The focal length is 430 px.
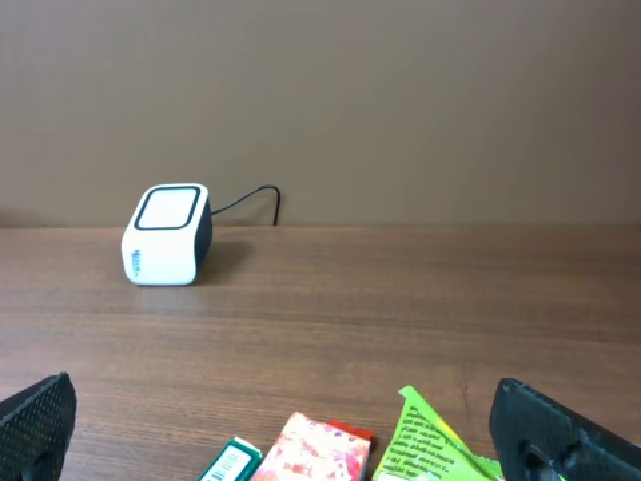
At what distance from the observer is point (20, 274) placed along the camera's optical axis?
53.5 cm

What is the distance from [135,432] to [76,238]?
0.425 m

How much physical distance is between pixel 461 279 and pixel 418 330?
107 millimetres

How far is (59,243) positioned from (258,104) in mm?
362

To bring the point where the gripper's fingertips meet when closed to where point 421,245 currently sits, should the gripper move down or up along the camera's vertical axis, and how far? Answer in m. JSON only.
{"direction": "up", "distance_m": 0.029}

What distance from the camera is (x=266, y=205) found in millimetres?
640

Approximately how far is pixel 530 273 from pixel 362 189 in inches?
9.27

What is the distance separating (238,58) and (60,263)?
36.2cm

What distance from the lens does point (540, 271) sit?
0.494 m

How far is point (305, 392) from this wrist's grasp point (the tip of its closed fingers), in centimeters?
26.5

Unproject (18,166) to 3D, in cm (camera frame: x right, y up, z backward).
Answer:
(-48.1, 11.8, -64.6)

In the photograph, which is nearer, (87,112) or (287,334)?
(287,334)

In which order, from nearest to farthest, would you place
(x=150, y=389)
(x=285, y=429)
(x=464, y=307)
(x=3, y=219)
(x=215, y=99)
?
1. (x=285, y=429)
2. (x=150, y=389)
3. (x=464, y=307)
4. (x=215, y=99)
5. (x=3, y=219)

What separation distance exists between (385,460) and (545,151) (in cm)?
46.6

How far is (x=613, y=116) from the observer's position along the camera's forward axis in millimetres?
543

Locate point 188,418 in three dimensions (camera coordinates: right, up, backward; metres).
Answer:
(-0.100, -0.136, -0.322)

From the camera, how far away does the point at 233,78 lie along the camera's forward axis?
1.824ft

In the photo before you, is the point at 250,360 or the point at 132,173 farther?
the point at 132,173

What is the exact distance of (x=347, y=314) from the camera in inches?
17.15

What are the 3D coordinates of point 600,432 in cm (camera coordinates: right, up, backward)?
(4.4, -3.1, -7.3)

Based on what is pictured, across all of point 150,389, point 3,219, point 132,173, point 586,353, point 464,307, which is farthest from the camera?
point 3,219

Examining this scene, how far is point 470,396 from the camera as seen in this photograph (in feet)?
1.108

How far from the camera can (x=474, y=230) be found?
0.595 m

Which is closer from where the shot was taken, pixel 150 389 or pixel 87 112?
pixel 150 389

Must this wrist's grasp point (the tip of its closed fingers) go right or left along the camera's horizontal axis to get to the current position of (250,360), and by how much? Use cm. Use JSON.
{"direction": "left", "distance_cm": 5.4}

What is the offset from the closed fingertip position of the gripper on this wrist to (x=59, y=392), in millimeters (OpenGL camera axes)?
(-45, 3, 10)

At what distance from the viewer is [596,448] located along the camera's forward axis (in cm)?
6.8
